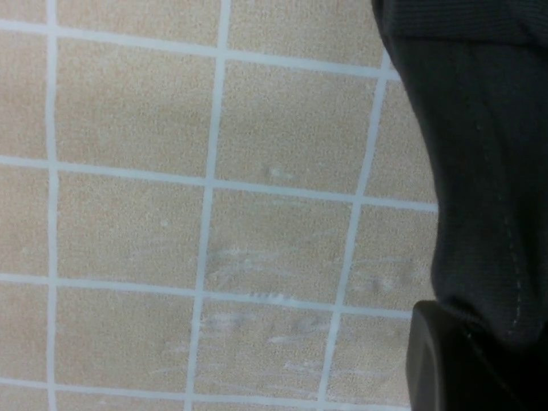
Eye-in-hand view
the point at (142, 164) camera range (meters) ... 0.161
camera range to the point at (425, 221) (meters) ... 0.172
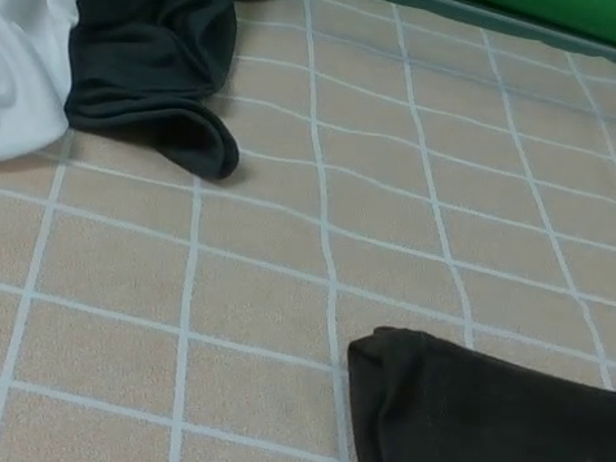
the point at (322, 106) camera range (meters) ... 0.508
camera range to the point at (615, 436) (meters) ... 0.374
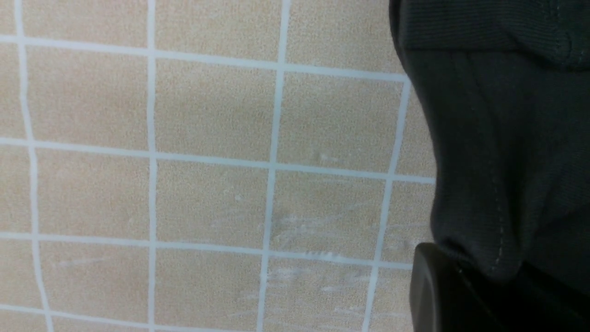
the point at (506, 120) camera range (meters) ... 0.146
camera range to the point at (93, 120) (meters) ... 0.163
